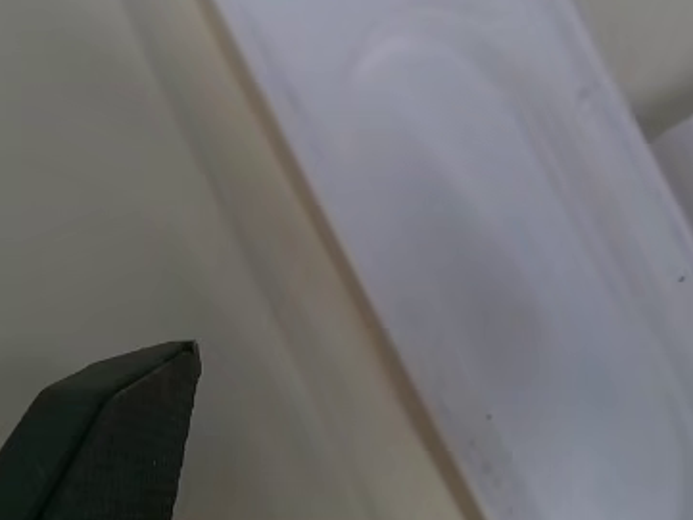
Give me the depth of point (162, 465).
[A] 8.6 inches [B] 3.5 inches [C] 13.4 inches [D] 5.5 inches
B
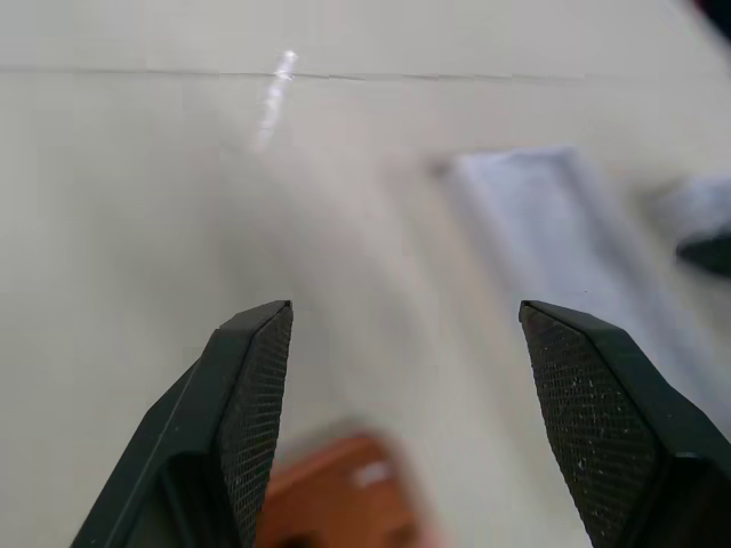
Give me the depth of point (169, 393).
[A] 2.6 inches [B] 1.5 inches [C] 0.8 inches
A
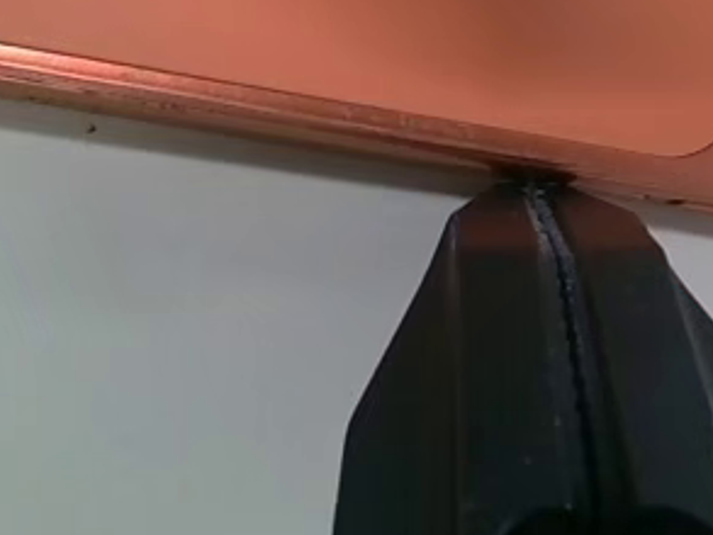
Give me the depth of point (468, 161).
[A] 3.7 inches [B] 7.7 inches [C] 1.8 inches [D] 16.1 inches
A
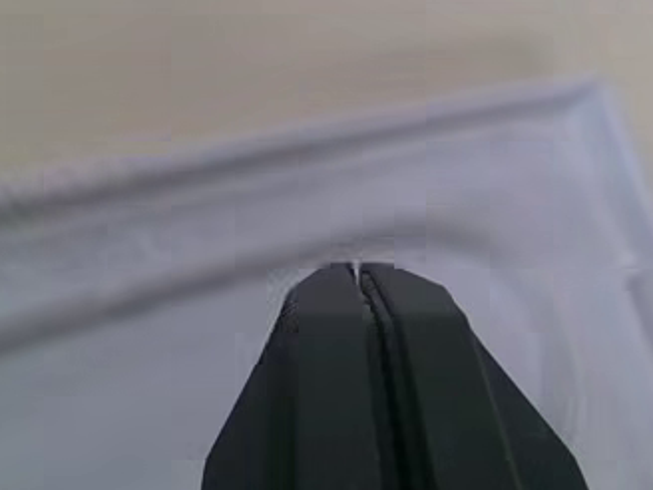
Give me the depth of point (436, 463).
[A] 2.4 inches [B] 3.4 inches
A
